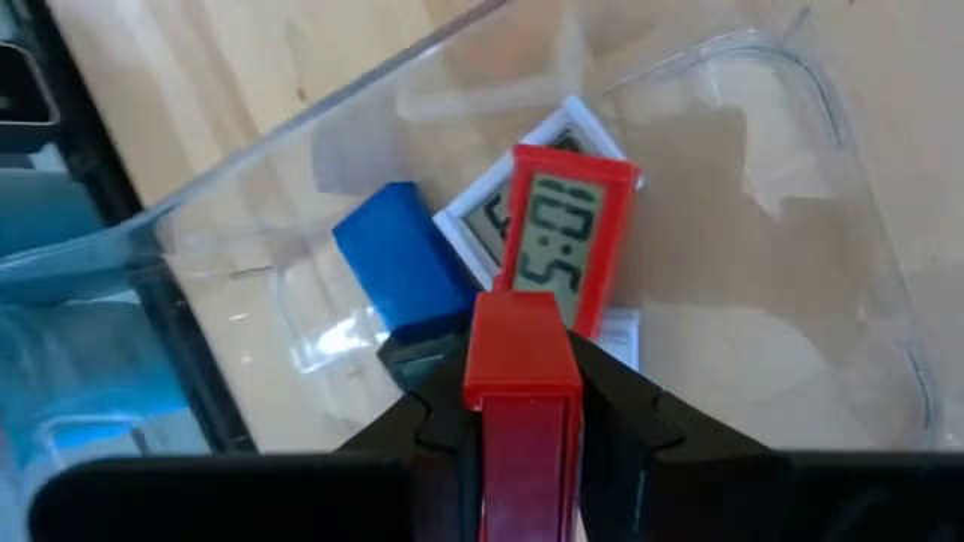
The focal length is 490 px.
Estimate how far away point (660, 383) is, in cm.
17.5
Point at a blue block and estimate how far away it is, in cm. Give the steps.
Location: (419, 286)
Edge pixels: (367, 202), (438, 316)
Size in pixels = sqrt((438 - 367)^2 + (316 - 202)^2) = 134 px
True size: about 5.0 cm
Depth = focal length * true size / size in pixels = 490 * 5.0 / 134 = 18.3 cm
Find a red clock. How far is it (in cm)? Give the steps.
Location: (574, 188)
Edge pixels: (512, 225), (617, 252)
Size in pixels = sqrt((617 - 512)^2 + (252 - 225)^2) = 108 px
True size: about 3.1 cm
Depth = focal length * true size / size in pixels = 490 * 3.1 / 108 = 14.1 cm
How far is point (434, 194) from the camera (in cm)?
19.1
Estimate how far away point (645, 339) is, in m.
0.173
